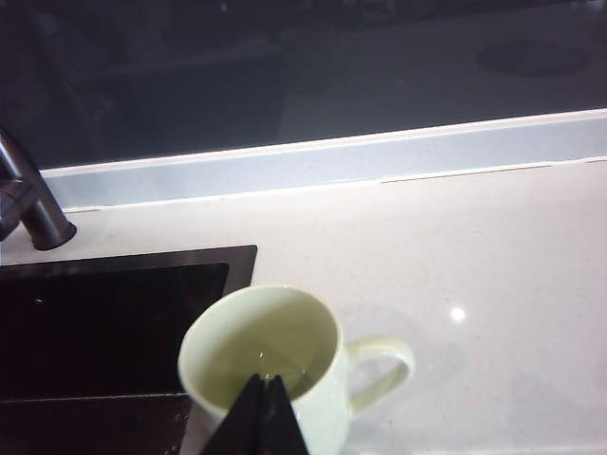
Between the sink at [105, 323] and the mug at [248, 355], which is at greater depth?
The sink
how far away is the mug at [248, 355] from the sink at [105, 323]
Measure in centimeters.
18.8 centimeters
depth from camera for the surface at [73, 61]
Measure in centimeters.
46.3 centimeters
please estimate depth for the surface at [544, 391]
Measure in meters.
0.285 meters
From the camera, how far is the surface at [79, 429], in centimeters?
30.4 centimeters
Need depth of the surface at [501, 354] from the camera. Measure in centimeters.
31.1 centimeters
